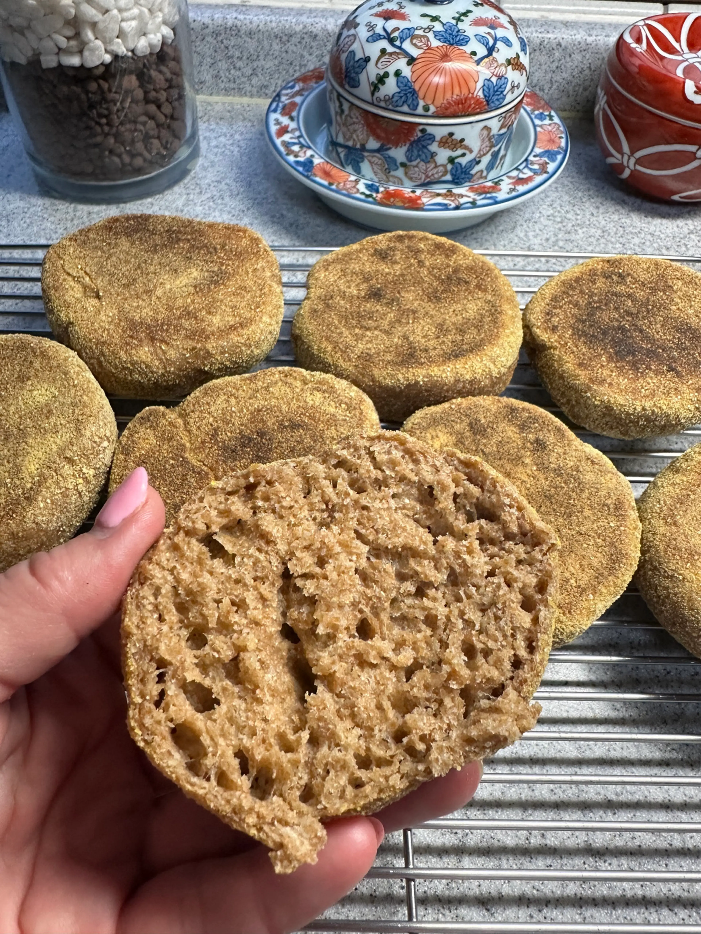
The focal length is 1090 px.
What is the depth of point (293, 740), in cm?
25.1
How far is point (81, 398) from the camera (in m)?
0.34
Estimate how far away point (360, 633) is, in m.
0.27
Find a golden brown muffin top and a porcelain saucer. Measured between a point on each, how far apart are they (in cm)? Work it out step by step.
Golden brown muffin top: pixel (240, 429), depth: about 34.0 cm
Porcelain saucer: pixel (414, 203), depth: about 42.8 cm
Gap in the image plane: about 10.9 cm
Depth gap = 42.8 - 34.0 = 8.8 cm
Distance = sqrt(gap in the image plane^2 + depth gap^2) = sqrt(10.9^2 + 8.8^2) = 14.0 cm
